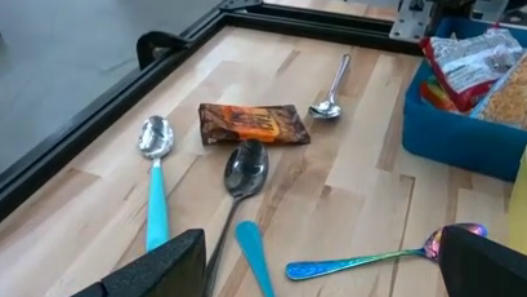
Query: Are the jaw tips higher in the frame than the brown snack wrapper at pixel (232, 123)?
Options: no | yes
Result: no
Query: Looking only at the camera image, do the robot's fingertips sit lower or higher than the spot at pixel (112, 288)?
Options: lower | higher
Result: higher
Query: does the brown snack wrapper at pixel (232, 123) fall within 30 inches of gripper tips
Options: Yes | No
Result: Yes
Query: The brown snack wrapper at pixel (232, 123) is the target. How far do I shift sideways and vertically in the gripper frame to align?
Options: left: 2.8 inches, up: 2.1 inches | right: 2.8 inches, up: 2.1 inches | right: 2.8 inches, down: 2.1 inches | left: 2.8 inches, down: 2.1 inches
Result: left: 2.8 inches, down: 2.1 inches
